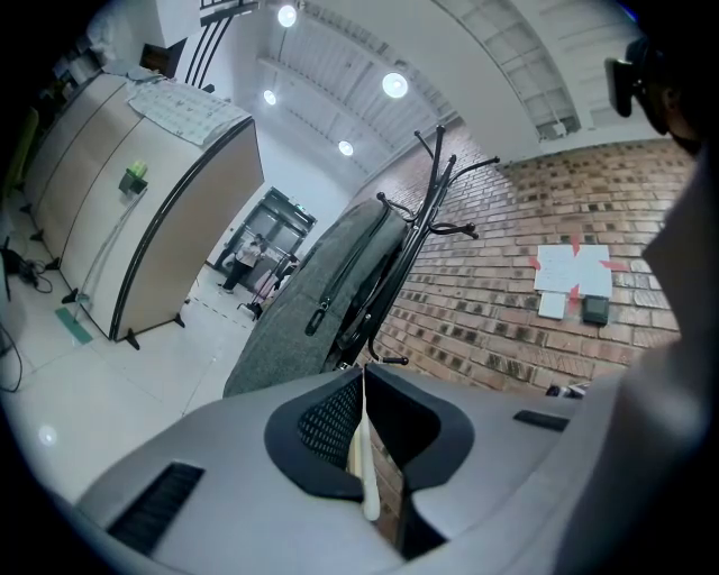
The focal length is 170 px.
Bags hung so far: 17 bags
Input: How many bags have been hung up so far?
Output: 17 bags
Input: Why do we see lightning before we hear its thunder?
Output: Light travels through air much faster than sound does.
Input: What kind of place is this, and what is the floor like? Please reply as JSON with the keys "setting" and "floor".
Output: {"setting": "indoor room, like an office or workspace", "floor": "shiny white tiles"}
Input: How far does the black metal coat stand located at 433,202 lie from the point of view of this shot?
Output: 40cm
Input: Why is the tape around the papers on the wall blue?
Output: It isn't blue; the tape is red.
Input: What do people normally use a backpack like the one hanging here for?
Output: Carrying belongings on your back
